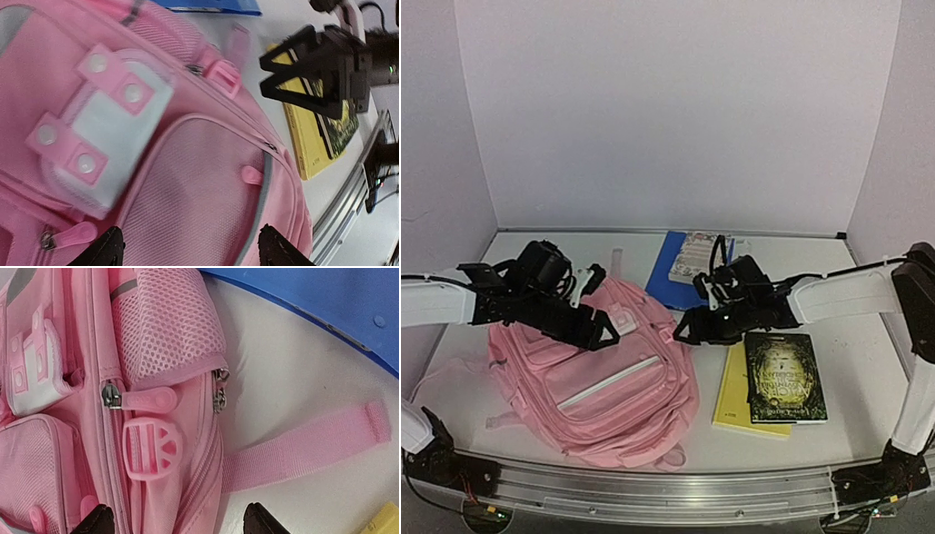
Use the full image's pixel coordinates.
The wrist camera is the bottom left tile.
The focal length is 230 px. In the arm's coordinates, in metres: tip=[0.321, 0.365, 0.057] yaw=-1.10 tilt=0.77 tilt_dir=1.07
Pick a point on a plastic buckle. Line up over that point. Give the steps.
Plastic buckle: at (151, 449)
Spot straight below the gripper: (212, 498)
Gap right in the picture ≈ -0.022 m
Gap up in the picture ≈ 0.029 m
Picture right, in the arm's axes = (cos(yaw), sin(yaw)) = (cos(-1.10), sin(-1.10)) = (0.454, -0.891)
Picture up, in the arm's axes = (-sin(yaw), cos(yaw)) = (0.891, 0.454)
Move = gap right * picture right + gap up * picture up = -0.022 * (0.454, -0.891) + 0.029 * (0.891, 0.454) = (0.016, 0.033) m
New position = tip + move = (0.321, 0.365) + (0.016, 0.033) = (0.337, 0.398) m
Distance to move = sqrt(0.016^2 + 0.033^2) = 0.037 m
Lined up to begin with (within 0.02 m)? 0.037 >= 0.02, so no
